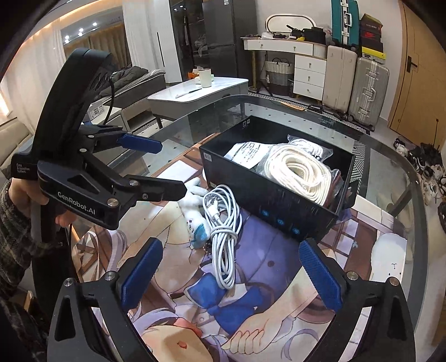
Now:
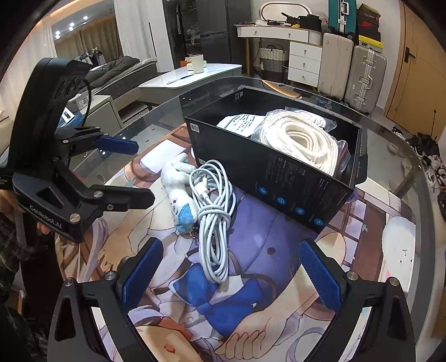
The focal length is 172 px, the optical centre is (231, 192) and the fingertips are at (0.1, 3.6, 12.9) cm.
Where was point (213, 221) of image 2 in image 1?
[224, 238]
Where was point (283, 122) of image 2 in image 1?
[284, 155]
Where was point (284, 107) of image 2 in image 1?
[286, 135]
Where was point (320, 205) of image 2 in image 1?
[313, 227]
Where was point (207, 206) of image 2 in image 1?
[219, 226]
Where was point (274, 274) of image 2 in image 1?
[273, 283]
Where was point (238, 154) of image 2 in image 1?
[244, 182]
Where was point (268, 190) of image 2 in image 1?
[269, 213]
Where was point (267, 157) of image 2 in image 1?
[269, 187]
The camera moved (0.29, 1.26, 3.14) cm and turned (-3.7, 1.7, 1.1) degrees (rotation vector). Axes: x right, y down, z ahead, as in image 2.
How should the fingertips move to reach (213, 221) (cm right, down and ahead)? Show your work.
Same point in image 1: (224, 238)
Lens distortion: small
With the camera's turn undone = (224, 238) rotated by (3.7, -1.7, -1.1) degrees = (220, 227)
Shift in x = 220 − 213 = 7 px, too small to triangulate
Depth ≈ 14.5 cm
Right of the camera = (x − centre x) × depth ÷ focal length = (213 − 231) × 14.5 ÷ 172 = -1.5 cm
Down from the camera = (y − centre y) × depth ÷ focal length = (221 − 192) × 14.5 ÷ 172 = 2.4 cm
From the fingertips = (right, down, depth) − fingertips = (-1.5, 2.4, 14.5) − (0.1, 3.6, 12.9) = (-1.6, -1.2, 1.6) cm
Between the fingers? no
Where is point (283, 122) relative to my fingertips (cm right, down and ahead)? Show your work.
Same point in image 1: (284, 155)
Lens distortion: too large to triangulate
Depth ≈ 14.9 cm
Right of the camera ≈ 5.0 cm
Down from the camera ≈ -6.8 cm
From the fingertips = (right, down, depth) − fingertips = (5.0, -6.8, 14.9) − (0.1, 3.6, 12.9) = (4.9, -10.4, 2.0) cm
Between the fingers? no
